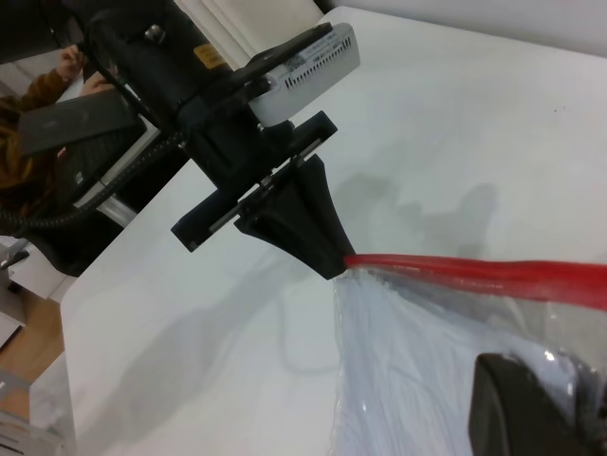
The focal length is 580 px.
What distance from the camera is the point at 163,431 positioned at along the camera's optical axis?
0.530 m

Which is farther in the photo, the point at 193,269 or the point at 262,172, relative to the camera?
the point at 193,269

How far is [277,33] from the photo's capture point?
84.7 cm

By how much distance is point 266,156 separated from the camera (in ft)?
1.011

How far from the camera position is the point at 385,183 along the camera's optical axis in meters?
0.531

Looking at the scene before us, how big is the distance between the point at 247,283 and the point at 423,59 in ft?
0.969

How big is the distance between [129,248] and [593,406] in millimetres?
755

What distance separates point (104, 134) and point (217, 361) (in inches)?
36.04

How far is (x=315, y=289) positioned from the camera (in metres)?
0.506

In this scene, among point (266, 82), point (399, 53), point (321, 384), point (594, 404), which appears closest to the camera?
point (594, 404)

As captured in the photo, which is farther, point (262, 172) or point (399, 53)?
point (399, 53)

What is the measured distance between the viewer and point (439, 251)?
1.456 ft

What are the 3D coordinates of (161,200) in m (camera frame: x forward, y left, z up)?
(0.820, 0.194, 0.045)

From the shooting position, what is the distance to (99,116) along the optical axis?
1.339m

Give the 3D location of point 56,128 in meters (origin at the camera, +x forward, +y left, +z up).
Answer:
(1.345, 0.559, 0.241)

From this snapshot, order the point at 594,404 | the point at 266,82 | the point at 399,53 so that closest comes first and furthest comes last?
the point at 594,404 < the point at 266,82 < the point at 399,53

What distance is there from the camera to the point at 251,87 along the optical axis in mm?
286

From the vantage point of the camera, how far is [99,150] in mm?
1291

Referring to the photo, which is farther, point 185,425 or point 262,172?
point 185,425

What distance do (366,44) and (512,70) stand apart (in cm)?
23.5

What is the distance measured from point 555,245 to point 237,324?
292 millimetres

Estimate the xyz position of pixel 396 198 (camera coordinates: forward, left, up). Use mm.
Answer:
(509, -87, 31)

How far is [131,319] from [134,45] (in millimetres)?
448
